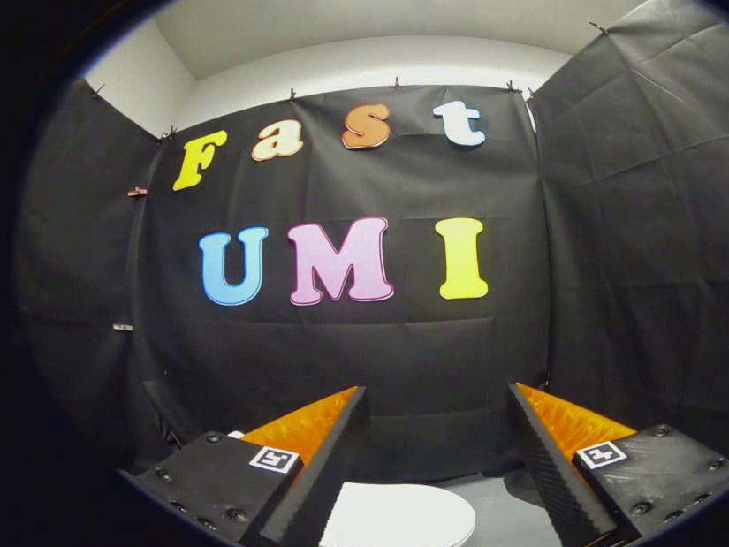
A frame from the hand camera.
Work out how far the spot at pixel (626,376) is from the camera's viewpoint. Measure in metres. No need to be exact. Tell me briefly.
0.50 meters or so.
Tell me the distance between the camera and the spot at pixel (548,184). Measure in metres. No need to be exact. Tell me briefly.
0.86 meters.
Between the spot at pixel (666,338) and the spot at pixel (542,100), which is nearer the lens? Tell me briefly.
The spot at pixel (666,338), I think.
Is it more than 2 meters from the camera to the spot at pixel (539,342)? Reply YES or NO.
NO
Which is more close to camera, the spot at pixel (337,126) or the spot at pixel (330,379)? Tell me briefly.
The spot at pixel (330,379), I think.
